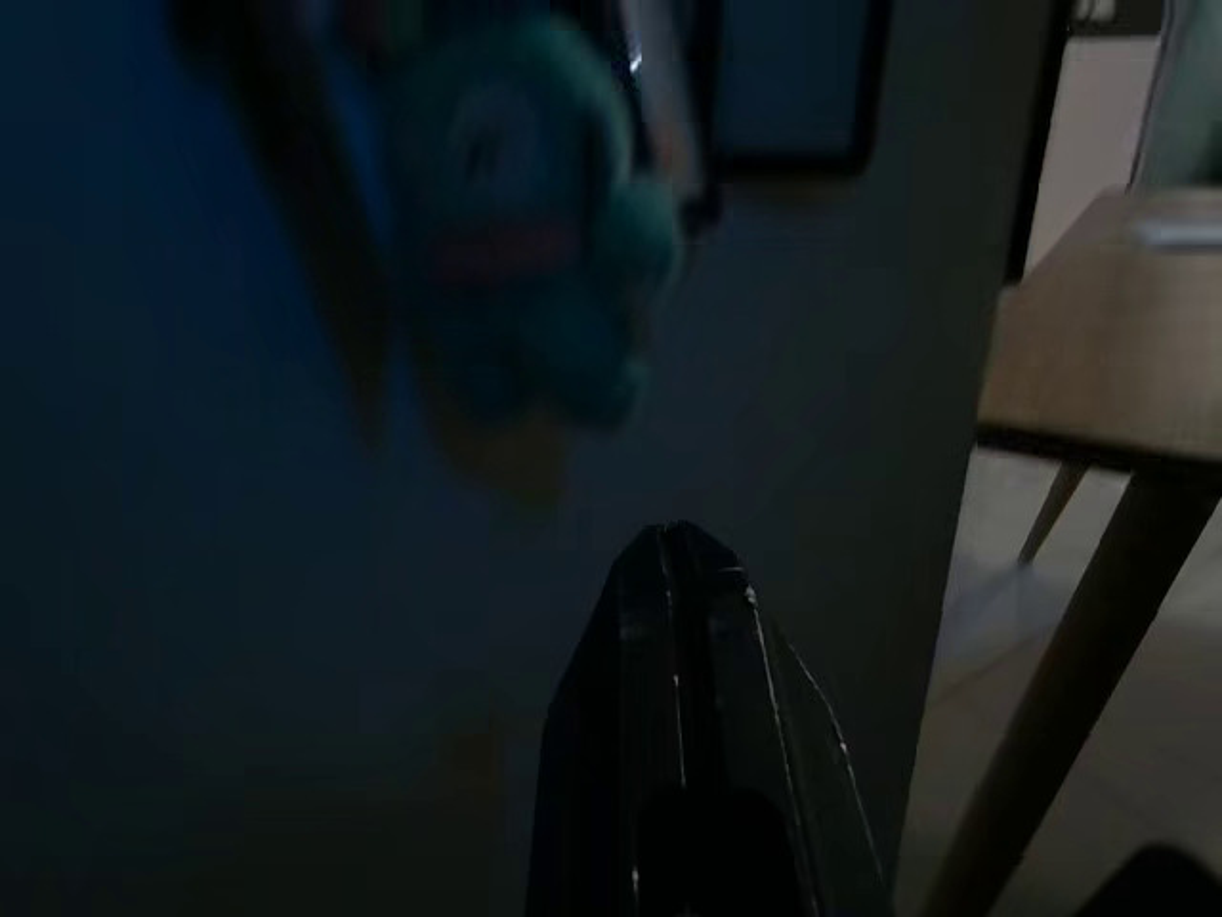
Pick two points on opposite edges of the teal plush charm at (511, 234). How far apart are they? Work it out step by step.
True size ~ 6.7 cm
Opposite edges: (398, 260), (672, 199)
Size in pixels = sqrt((672 - 398)**2 + (260 - 199)**2) = 281 px
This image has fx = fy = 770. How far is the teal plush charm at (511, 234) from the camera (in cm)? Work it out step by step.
Distance from the camera = focal length * true size / size in pixels = 770 * 6.7 / 281 = 18.4 cm
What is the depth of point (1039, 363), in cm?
51.0
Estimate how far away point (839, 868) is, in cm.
6.3
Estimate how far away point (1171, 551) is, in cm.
47.6
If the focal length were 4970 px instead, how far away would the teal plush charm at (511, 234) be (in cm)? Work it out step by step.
Distance from the camera = focal length * true size / size in pixels = 4970 * 6.7 / 281 = 118.5 cm
